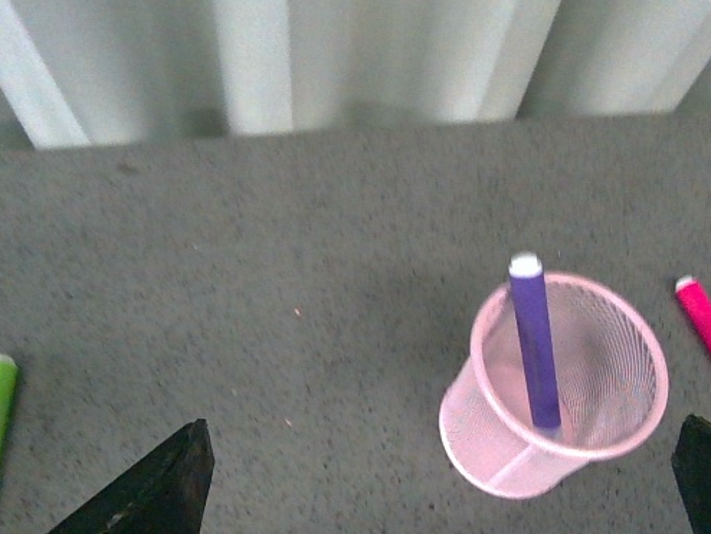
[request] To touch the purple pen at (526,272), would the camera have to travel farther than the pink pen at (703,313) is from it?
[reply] no
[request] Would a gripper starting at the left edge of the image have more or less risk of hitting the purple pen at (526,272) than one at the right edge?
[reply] less
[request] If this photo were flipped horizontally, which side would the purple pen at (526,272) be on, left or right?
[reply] left
